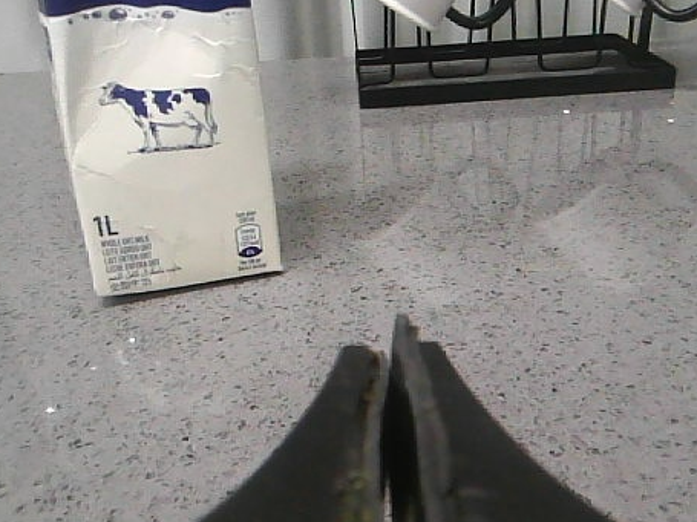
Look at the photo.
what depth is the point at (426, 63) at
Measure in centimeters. ~61.3cm
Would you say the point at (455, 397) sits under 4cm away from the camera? no
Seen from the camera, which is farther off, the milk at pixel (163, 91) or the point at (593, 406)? the milk at pixel (163, 91)
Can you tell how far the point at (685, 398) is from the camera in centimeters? ~23.4cm
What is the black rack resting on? The black rack is resting on a speckled grey countertop.
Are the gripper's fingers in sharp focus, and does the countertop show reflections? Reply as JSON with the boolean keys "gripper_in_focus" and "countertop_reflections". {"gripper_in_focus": false, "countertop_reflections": true}
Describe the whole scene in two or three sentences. A white and blue milk carton with a picture of a cow stands on a shiny, speckled countertop at the left. A black wire rack holding some partly visible white items sits at the back right. The dark fingers of a gripper reach in from the bottom of the view.
